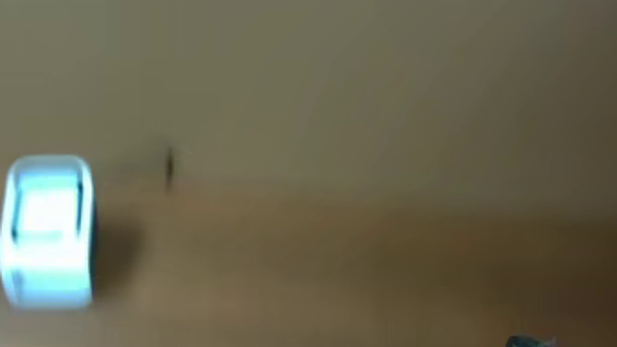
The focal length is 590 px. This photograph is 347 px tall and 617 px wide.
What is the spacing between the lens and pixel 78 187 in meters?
0.595

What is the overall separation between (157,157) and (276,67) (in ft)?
0.636

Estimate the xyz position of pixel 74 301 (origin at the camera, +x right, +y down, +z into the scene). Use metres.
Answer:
(-0.240, 0.132, 0.575)

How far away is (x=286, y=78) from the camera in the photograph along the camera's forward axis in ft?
2.024

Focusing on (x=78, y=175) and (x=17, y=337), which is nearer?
(x=17, y=337)

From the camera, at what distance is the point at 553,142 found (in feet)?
2.257

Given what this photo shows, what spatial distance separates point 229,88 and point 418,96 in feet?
0.655

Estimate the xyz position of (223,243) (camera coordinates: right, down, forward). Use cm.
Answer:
(-10.0, 8.1, 67.5)

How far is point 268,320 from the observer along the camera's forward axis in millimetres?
607

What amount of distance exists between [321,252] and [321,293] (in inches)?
2.27

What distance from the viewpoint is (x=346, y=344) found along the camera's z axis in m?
0.600

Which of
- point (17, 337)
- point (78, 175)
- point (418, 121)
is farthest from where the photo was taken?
point (418, 121)

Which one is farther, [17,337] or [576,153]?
[576,153]

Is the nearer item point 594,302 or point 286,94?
point 286,94

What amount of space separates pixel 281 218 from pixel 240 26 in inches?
9.81

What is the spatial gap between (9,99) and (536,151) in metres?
0.601

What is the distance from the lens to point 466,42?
1.943ft

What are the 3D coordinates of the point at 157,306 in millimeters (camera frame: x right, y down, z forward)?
(-159, 140, 601)

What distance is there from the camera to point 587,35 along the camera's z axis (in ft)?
1.940

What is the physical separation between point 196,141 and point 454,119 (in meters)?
0.287

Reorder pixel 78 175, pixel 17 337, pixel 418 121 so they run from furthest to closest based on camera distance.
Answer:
pixel 418 121 → pixel 78 175 → pixel 17 337

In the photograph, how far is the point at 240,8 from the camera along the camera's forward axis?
556 millimetres

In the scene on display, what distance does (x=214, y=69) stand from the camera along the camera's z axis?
1.985 feet
